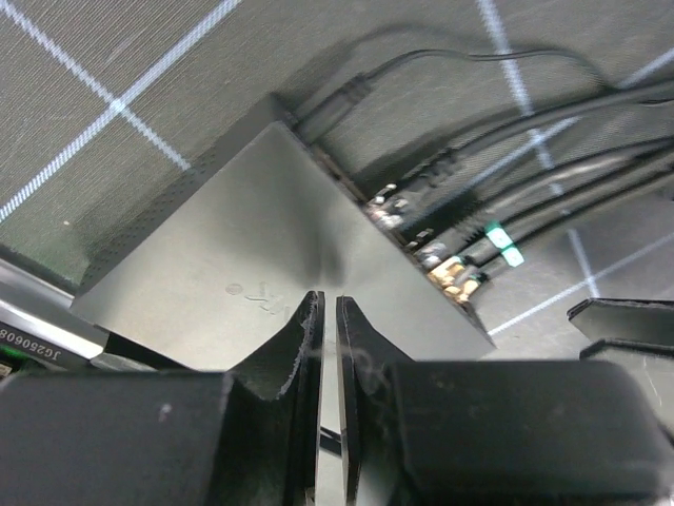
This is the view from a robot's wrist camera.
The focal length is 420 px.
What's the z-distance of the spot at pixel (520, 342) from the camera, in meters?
0.249
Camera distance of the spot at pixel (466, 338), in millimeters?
193
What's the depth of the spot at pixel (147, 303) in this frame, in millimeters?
146
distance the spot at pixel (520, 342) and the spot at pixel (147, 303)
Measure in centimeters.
20.9
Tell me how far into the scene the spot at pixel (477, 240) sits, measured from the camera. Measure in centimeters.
16.7
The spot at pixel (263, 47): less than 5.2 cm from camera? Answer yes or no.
no
